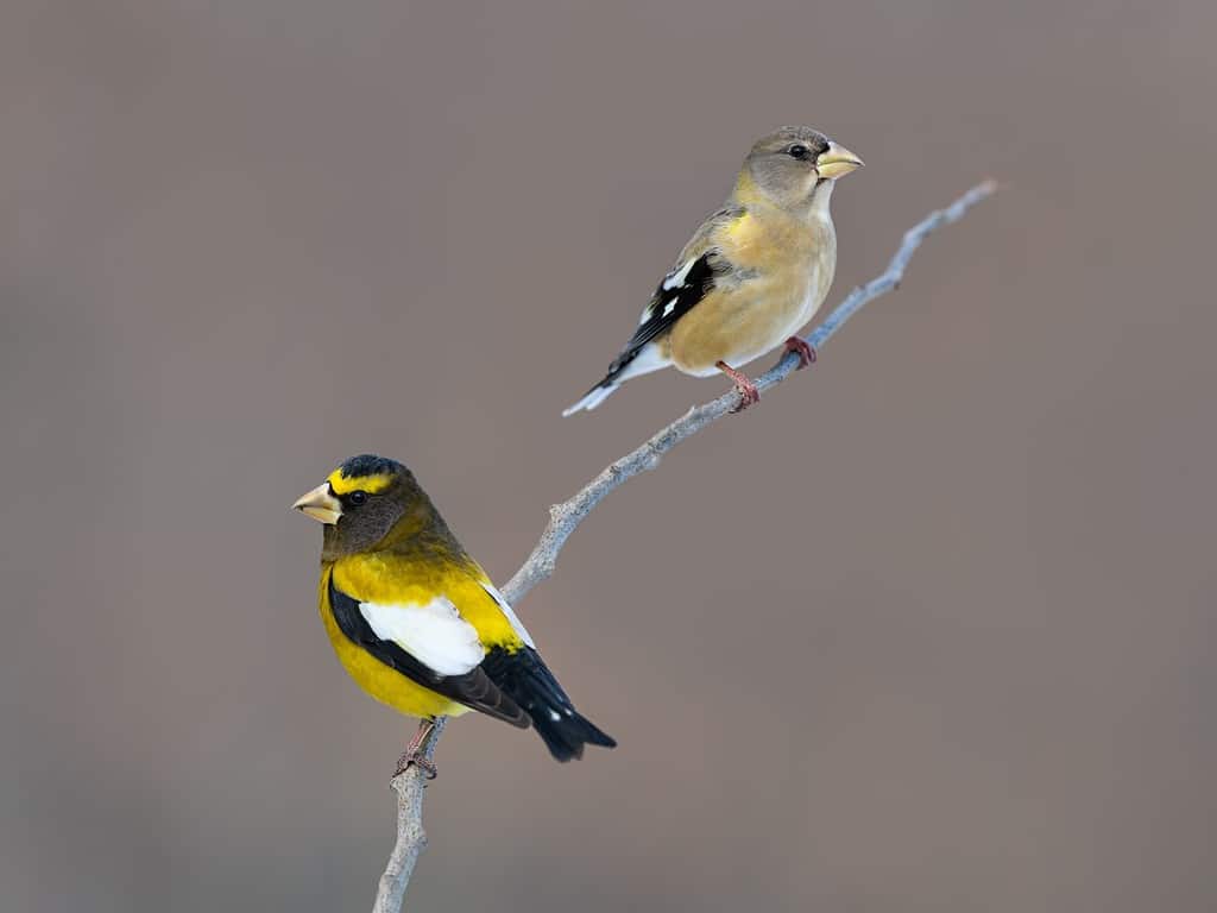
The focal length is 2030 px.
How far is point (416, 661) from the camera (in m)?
0.749
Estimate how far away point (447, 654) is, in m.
0.752
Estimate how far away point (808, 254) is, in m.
1.005
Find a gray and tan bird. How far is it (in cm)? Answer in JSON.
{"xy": [745, 270], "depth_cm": 100.2}
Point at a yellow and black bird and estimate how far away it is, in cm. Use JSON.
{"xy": [427, 615], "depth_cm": 77.3}
